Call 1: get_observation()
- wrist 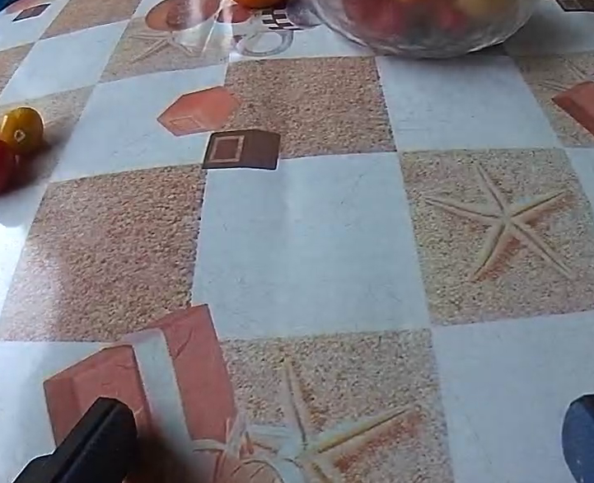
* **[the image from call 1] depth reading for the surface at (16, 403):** 12.0 centimeters
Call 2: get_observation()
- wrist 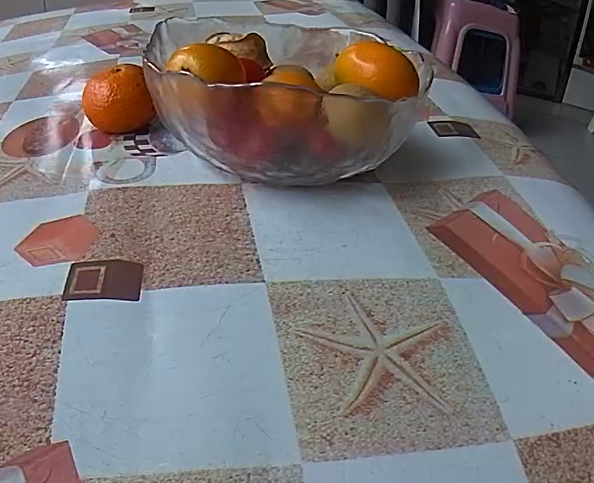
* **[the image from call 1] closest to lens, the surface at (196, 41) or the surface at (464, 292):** The surface at (464, 292)
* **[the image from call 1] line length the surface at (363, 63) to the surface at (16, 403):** 18.1 centimeters
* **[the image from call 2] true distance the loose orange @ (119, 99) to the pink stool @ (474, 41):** 157.7 centimeters
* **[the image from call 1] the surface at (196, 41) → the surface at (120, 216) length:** 11.3 centimeters
